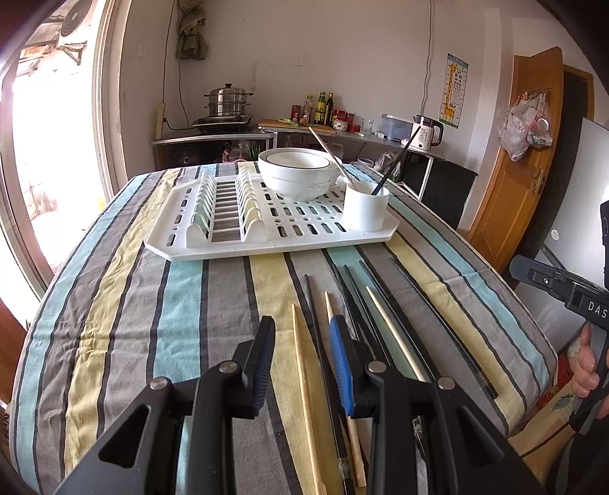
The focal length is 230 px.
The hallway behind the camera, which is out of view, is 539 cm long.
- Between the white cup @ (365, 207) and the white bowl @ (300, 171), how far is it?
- Best guess: 4.0 in.
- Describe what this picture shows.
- A robot gripper faces a table holding chopsticks and a white dish rack with bowls and a utensil cup, with a kitchen counter in the background.
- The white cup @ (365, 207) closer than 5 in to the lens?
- no
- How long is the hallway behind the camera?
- 539 cm
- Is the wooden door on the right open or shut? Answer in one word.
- Open
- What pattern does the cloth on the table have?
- It has stripes in grey, yellow, light blue and black.
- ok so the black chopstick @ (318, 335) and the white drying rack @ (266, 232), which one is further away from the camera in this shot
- The white drying rack is farther.
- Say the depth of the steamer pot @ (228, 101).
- Roughly 37.7 in.
